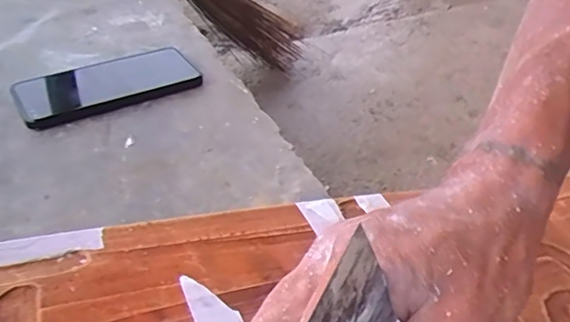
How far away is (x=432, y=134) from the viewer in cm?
132.5

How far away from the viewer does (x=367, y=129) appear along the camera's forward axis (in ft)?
4.330

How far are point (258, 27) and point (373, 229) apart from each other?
1201 millimetres

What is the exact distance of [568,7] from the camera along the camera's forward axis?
252 millimetres

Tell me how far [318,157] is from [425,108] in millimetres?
339

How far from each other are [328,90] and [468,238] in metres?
1.277

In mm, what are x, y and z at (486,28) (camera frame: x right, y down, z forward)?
(654, -429, 1807)

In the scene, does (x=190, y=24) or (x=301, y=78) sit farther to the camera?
(x=301, y=78)

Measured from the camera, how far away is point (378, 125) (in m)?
1.338

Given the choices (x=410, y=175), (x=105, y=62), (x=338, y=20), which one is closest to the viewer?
(x=105, y=62)

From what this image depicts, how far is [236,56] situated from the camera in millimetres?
1600

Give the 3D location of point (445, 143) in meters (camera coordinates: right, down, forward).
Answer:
(0.378, -0.041, 1.306)

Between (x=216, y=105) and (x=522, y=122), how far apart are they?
0.354 m

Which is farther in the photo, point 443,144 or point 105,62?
point 443,144

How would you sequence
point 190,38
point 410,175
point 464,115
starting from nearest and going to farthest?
point 190,38, point 410,175, point 464,115

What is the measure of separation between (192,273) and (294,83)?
121.4 centimetres

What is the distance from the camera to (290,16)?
6.151 feet

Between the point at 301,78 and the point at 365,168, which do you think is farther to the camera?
the point at 301,78

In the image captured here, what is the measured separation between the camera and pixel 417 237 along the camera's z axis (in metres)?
0.206

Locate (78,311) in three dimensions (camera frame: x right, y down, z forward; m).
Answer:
(-0.098, 0.072, 0.264)

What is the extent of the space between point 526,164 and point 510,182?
0.011m

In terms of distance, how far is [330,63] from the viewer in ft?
5.205

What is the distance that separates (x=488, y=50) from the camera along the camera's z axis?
1.663 m
